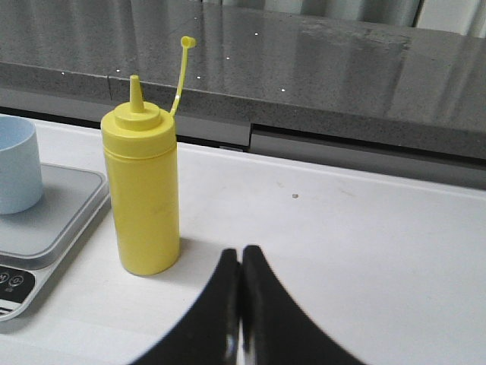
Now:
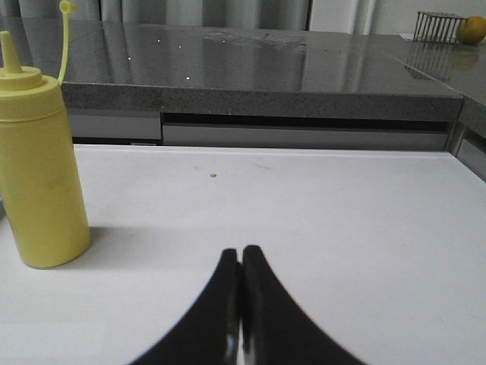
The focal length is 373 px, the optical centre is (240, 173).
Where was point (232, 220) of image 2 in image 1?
[310, 252]
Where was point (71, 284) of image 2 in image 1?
[161, 295]
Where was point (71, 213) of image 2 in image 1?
[168, 232]
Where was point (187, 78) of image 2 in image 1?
[283, 90]
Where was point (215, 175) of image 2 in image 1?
[297, 195]
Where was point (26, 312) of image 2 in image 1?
[123, 318]
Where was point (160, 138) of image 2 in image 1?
[247, 144]
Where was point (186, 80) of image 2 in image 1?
[281, 92]
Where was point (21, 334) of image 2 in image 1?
[118, 340]
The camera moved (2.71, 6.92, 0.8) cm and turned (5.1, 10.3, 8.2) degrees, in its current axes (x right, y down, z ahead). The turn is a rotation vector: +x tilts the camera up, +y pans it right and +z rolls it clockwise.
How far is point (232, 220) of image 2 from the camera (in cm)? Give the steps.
Same point in image 1: (310, 252)
Lens distortion: small
With the camera's turn undone = (310, 252) rotated by (-5.1, -10.3, -8.2) degrees = (256, 279)
Parallax in y = 279 - 220 = 59 px
Pixels from centre = 279 - 173 = 106 px
Depth = (focal length * move down - pixels from centre * move ahead) / parallax = (373 * 6.92 - 106 * 0.8) / 59 = (2581.16 - 84.8) / 59 = 2496.36 / 59 = 42.3 cm
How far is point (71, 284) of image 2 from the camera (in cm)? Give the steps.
Same point in image 1: (161, 295)
Lens distortion: small
With the camera's turn undone = (161, 295) rotated by (-5.1, -10.3, -8.2) degrees = (106, 357)
Parallax in y = 357 - 284 = 73 px
Pixels from centre = 357 - 173 = 184 px
Depth = (focal length * move down - pixels from centre * move ahead) / parallax = (373 * 6.92 - 184 * 0.8) / 73 = (2581.16 - 147.2) / 73 = 2433.96 / 73 = 33.3 cm
